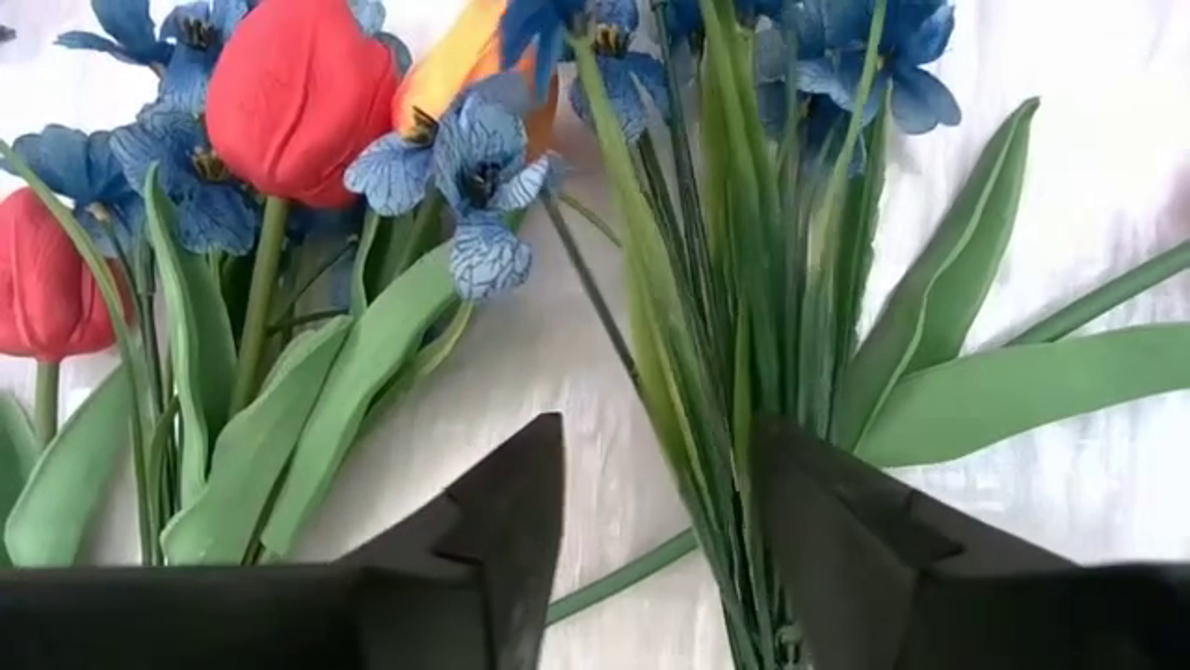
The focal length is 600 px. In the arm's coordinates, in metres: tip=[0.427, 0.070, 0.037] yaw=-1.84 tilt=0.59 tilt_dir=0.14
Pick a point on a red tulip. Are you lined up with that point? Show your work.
Red tulip: at (304, 80)
Where the gripper would land: (669, 440)
Error right in the picture ≈ -0.071 m
Error up in the picture ≈ 0.073 m
Picture right, in the arm's axes = (cos(yaw), sin(yaw)) = (cos(-1.84), sin(-1.84)) = (-0.266, -0.964)
Picture up, in the arm's axes = (-sin(yaw), cos(yaw)) = (0.964, -0.266)
Move = error right × picture right + error up × picture up = -0.071 × (-0.266, -0.964) + 0.073 × (0.964, -0.266) = (0.089, 0.049) m
New position = tip + move = (0.427, 0.070) + (0.089, 0.049) = (0.516, 0.119) m
Distance to move = √(0.089² + 0.049²) = 0.102 m
Lined up (within 0.02 m)? 0.102 ≥ 0.02, so no
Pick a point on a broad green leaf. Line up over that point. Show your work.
Broad green leaf: at (212, 527)
Where the gripper would land: (669, 440)
Error right in the picture ≈ -0.100 m
Error up in the picture ≈ -0.019 m
Picture right, in the arm's axes = (cos(yaw), sin(yaw)) = (cos(-1.84), sin(-1.84)) = (-0.266, -0.964)
Picture up, in the arm's axes = (-sin(yaw), cos(yaw)) = (0.964, -0.266)
Move = error right × picture right + error up × picture up = -0.100 × (-0.266, -0.964) + (-0.019) × (0.964, -0.266) = (0.008, 0.101) m
New position = tip + move = (0.427, 0.070) + (0.008, 0.101) = (0.435, 0.171) m
Distance to move = √(0.008² + 0.101²) = 0.101 m
Lined up already (within 0.02 m)? 0.101 ≥ 0.02, so no
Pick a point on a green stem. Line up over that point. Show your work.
Green stem: at (253, 341)
Where the gripper would land: (669, 440)
Error right in the picture ≈ -0.093 m
Error up in the picture ≈ 0.022 m
Picture right, in the arm's axes = (cos(yaw), sin(yaw)) = (cos(-1.84), sin(-1.84)) = (-0.266, -0.964)
Picture up, in the arm's axes = (-sin(yaw), cos(yaw)) = (0.964, -0.266)
Move = error right × picture right + error up × picture up = -0.093 × (-0.266, -0.964) + 0.022 × (0.964, -0.266) = (0.046, 0.084) m
New position = tip + move = (0.427, 0.070) + (0.046, 0.084) = (0.473, 0.154) m
Distance to move = √(0.046² + 0.084²) = 0.096 m
Lined up already (within 0.02 m)? 0.096 ≥ 0.02, so no
